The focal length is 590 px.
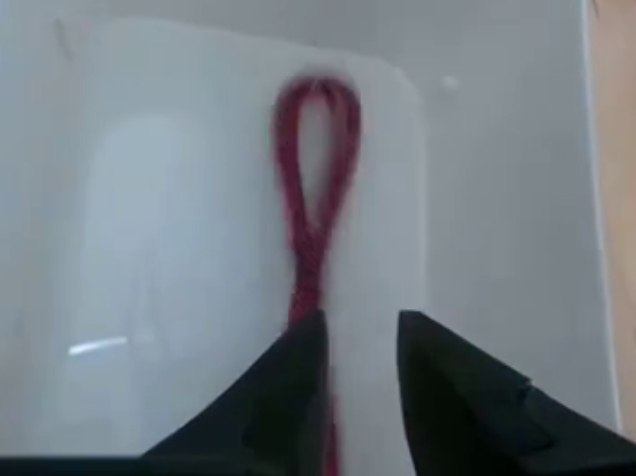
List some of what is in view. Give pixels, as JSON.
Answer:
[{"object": "dark red cable", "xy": [318, 174]}]

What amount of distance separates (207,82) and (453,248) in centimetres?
9.9

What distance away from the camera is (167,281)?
17.6 centimetres

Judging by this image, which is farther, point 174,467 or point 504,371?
point 504,371

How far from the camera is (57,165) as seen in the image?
175 mm

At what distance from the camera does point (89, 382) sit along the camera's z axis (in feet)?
0.528

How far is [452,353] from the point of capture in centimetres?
8.6

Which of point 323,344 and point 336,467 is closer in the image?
point 323,344

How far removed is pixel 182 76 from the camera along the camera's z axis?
19.4cm

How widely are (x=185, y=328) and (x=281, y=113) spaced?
0.079 metres

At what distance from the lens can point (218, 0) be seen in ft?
0.638

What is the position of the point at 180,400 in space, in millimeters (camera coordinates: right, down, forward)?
(-40, 47, 169)

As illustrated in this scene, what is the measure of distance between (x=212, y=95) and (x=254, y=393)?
0.471 feet

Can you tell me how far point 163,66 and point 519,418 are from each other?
16.6 cm

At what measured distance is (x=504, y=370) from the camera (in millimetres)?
80

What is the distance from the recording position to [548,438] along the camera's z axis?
0.205 ft

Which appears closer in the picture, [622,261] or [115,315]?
[115,315]

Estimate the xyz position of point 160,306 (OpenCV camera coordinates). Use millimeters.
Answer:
(-47, 20, 174)
